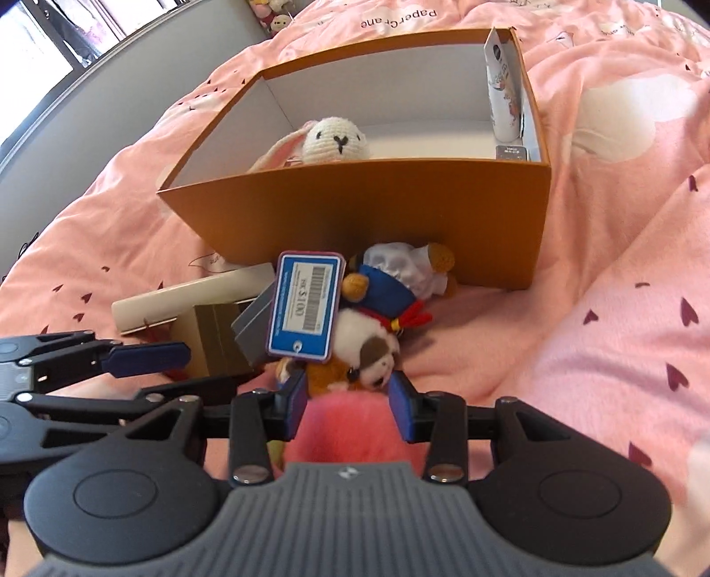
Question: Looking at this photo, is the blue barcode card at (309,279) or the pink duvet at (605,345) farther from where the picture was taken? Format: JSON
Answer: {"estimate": "blue barcode card"}

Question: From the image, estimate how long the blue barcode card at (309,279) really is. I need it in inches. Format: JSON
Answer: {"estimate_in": 2.4}

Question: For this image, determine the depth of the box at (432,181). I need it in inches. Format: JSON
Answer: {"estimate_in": 6.2}

